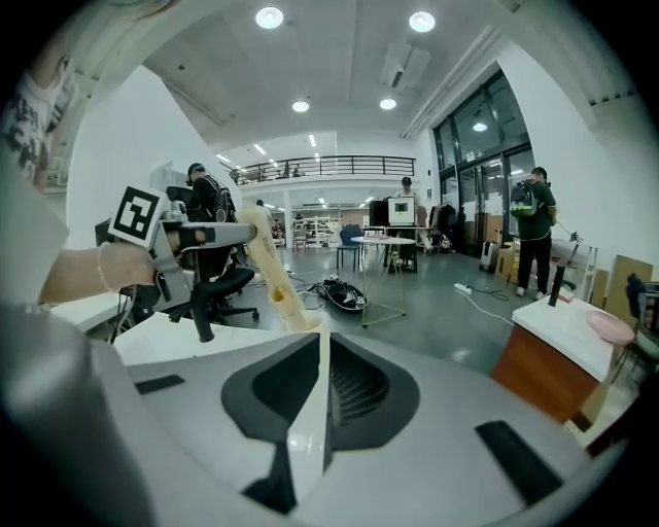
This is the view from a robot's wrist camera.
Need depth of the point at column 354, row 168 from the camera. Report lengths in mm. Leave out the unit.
5461
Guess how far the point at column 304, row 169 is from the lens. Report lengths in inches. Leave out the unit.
222.1
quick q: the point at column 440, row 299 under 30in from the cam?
no
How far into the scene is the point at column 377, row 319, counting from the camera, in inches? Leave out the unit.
48.9
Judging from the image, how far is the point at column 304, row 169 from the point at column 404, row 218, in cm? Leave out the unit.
495.6
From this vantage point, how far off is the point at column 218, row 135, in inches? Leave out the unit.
177.8
